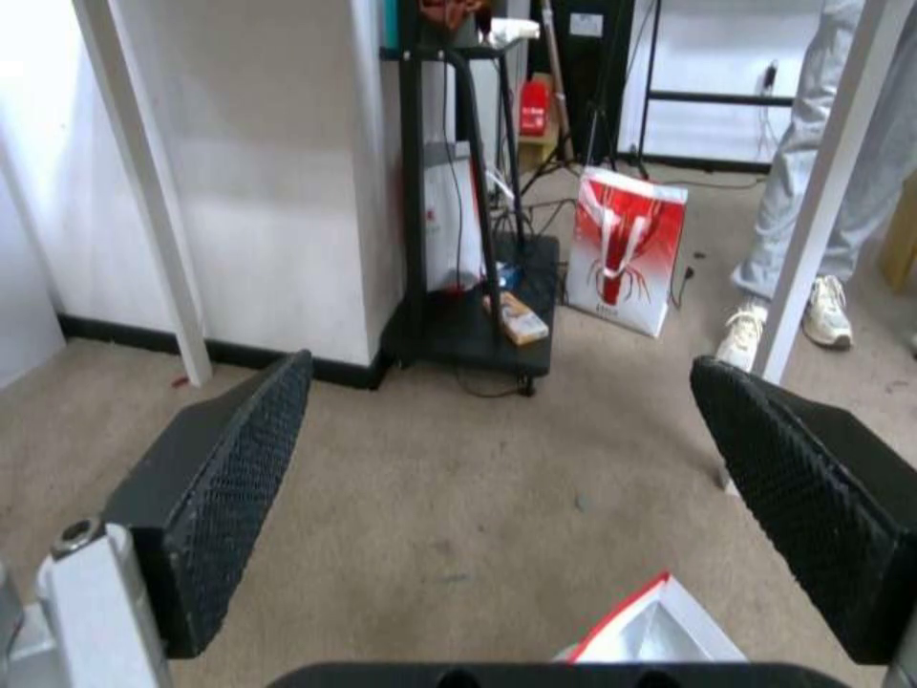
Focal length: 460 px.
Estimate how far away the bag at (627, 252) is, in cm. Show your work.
Physical size ~ 28.0 cm
Edges: (572, 242), (674, 261)
Size in the image = sqrt((674 - 572)**2 + (261 - 242)**2) = 104 px
Depth = focal length * physical size / size in the image = 460 * 28.0 / 104 = 123.8 cm
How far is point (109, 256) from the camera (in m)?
1.157
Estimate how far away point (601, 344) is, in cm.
128.1
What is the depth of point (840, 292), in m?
1.300
